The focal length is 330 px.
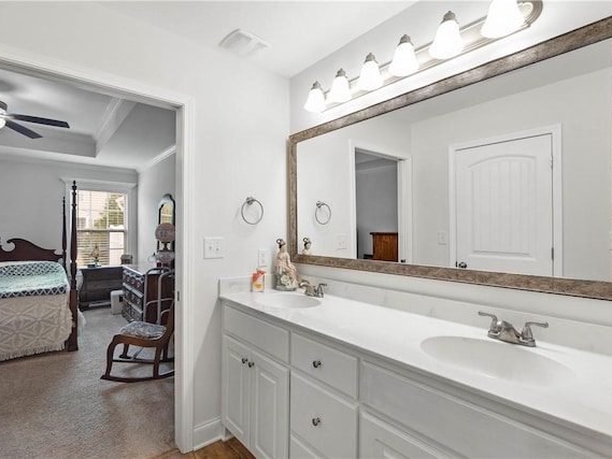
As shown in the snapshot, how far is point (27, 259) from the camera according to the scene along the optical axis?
4.70m

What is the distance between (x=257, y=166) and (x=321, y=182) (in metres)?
0.44

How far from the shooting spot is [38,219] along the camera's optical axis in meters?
5.01

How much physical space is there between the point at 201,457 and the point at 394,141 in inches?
80.8

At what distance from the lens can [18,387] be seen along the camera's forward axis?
262cm

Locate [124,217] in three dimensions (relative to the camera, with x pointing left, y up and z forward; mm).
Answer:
(3363, 218, 5971)

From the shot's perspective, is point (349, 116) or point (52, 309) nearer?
point (349, 116)

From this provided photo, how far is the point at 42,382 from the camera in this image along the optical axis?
2.72m

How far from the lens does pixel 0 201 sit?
473 centimetres

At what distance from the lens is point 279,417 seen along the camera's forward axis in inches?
60.6

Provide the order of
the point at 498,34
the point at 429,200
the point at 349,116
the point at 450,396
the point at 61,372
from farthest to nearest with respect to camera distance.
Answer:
the point at 61,372
the point at 349,116
the point at 429,200
the point at 498,34
the point at 450,396

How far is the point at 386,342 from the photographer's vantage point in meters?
1.19

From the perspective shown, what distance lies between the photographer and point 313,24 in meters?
1.79

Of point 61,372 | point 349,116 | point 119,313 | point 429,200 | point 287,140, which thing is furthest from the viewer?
point 119,313

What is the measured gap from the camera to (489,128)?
1.40 metres

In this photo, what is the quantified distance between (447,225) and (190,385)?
5.48 ft

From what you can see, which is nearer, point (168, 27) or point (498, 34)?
point (498, 34)

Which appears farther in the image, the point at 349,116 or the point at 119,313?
the point at 119,313

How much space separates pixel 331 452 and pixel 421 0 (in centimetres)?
205

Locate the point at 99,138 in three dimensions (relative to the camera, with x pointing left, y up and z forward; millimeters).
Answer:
(2968, 1313, 4632)

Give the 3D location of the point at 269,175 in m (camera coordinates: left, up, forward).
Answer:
(0.26, 0.37, 2.27)

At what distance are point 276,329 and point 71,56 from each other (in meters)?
1.63

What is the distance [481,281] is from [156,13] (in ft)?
6.69
